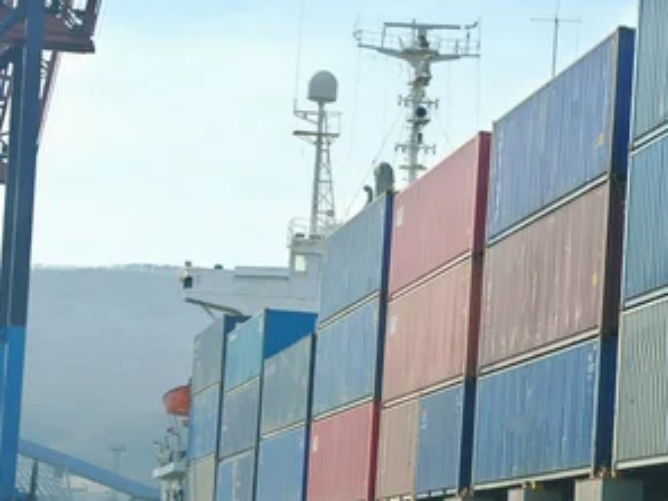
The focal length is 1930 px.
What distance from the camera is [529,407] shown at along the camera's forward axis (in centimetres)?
2606

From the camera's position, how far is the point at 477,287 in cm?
3049

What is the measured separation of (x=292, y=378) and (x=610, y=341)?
22953 mm

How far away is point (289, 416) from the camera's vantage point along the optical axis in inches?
1799

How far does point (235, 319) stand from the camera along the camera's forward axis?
193 feet

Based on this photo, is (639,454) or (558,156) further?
(558,156)

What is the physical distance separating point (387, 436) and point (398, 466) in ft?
5.14

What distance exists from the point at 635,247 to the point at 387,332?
14423mm

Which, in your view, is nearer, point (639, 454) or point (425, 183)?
point (639, 454)

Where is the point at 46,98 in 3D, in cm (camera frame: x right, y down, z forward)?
(-1046, -554, 7122)

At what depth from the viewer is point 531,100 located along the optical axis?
28.0m

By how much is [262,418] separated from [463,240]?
19632mm

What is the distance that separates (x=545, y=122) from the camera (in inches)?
1067

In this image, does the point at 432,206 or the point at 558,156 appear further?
the point at 432,206

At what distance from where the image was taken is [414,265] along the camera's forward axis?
34755 mm

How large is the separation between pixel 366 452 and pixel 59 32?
2731cm

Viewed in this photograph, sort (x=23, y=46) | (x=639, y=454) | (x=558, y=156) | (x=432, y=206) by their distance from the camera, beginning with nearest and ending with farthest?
(x=639, y=454)
(x=558, y=156)
(x=432, y=206)
(x=23, y=46)

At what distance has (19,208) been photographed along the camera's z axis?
59.2 meters

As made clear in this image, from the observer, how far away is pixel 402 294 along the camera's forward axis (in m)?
35.5

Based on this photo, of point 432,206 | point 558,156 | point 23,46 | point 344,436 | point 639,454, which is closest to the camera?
point 639,454

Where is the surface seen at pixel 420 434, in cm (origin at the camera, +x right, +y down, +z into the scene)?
(146, 310, 3251)

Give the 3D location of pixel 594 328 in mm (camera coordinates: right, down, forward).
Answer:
(3230, 966, 23845)

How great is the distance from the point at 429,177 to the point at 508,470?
8603 millimetres
